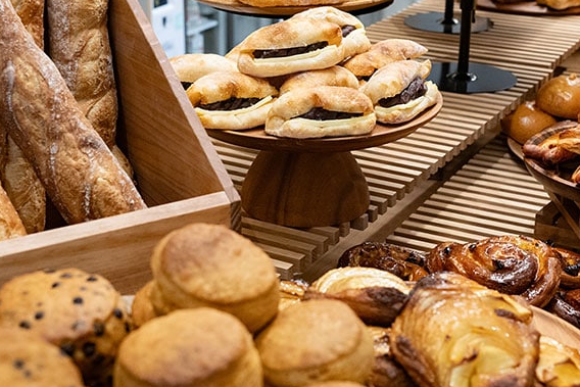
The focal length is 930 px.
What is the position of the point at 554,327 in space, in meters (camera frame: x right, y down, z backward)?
(0.26, 0.13, -0.91)

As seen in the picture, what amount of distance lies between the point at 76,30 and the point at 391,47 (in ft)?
1.80

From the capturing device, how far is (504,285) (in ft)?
3.74

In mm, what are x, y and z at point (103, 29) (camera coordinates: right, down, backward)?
(-234, -207, -1155)

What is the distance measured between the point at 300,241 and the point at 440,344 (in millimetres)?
586

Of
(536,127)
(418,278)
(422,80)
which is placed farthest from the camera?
(536,127)

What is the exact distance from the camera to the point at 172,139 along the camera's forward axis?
3.50ft

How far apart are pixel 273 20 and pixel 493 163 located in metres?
2.09

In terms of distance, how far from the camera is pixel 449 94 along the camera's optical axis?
1.89m

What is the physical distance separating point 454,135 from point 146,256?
0.92 m

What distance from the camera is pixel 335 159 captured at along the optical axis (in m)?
1.39

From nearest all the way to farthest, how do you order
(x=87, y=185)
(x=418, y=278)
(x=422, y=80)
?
(x=87, y=185)
(x=418, y=278)
(x=422, y=80)

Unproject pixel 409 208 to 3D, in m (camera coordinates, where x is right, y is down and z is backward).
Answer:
(0.21, 0.03, -1.65)

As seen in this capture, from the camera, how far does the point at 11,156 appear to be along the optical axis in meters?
1.05

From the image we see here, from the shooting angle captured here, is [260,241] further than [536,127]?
No

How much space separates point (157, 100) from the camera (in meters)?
1.09

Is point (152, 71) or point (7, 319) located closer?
point (7, 319)

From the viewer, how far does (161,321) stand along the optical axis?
576 mm

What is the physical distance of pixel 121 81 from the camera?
117cm

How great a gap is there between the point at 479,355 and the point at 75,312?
0.32 meters

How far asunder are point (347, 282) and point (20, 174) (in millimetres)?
417

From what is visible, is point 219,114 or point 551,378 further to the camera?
point 219,114

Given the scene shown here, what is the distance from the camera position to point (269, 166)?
140 cm
